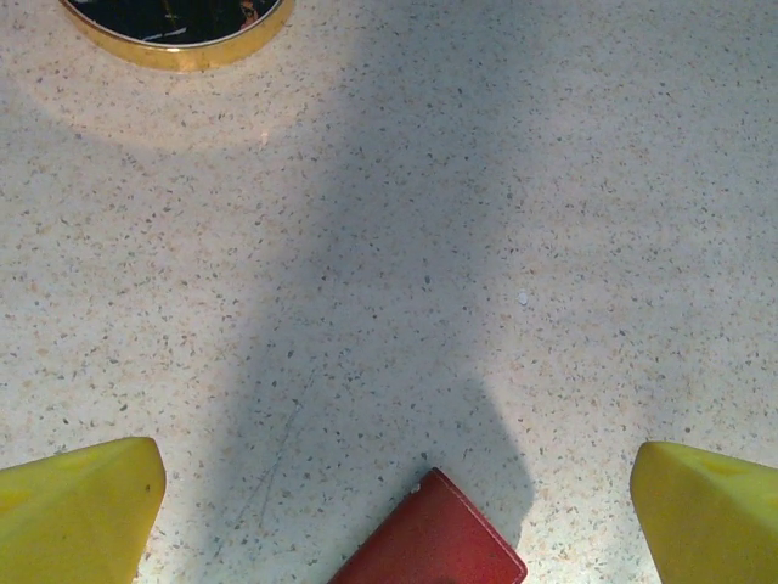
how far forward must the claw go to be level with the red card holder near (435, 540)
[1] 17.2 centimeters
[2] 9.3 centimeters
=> 2
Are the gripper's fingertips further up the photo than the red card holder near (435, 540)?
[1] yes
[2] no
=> 1
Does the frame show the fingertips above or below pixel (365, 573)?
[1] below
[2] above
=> 2
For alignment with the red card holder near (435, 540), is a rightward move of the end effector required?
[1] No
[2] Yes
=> 2
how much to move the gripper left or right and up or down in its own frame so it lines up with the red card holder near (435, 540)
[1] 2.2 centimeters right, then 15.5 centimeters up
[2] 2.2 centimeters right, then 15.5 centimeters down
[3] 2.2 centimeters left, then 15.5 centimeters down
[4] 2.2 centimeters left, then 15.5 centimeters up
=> 2
